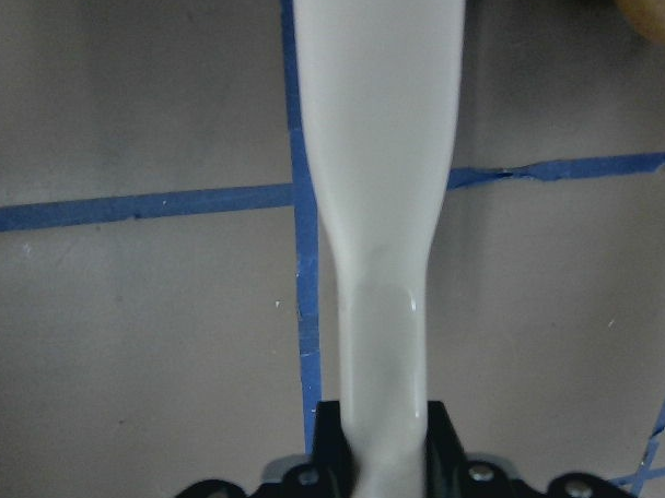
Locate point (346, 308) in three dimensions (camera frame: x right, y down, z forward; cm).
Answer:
(0.4, 1.5, 13.1)

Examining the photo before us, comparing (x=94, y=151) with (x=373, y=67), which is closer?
(x=373, y=67)

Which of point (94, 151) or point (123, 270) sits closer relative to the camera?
point (94, 151)

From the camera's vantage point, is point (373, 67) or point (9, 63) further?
point (9, 63)

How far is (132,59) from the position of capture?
0.593 feet

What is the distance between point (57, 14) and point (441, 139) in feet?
0.449

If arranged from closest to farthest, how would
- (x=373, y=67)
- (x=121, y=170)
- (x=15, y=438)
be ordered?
(x=373, y=67) → (x=121, y=170) → (x=15, y=438)

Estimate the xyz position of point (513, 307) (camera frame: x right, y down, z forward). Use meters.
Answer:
(0.095, 0.031, 0.265)

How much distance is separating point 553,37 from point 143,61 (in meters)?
0.161

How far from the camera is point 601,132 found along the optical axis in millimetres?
230

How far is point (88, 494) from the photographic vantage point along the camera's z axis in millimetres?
263

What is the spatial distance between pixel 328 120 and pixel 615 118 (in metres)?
0.170

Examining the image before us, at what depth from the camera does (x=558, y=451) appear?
326mm

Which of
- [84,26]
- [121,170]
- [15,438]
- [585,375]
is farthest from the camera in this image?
[585,375]

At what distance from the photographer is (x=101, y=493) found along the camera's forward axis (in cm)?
26.5

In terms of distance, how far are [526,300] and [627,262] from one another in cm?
5.9

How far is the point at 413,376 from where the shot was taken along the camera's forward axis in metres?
0.130

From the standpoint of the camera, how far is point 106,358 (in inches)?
9.08

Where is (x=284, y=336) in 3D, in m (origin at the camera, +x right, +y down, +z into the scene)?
(-0.023, 0.043, 0.245)

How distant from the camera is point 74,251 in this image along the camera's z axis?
0.206m

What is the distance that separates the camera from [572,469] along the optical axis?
33.8 cm

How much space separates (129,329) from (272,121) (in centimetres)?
11.2

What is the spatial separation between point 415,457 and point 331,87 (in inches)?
3.78
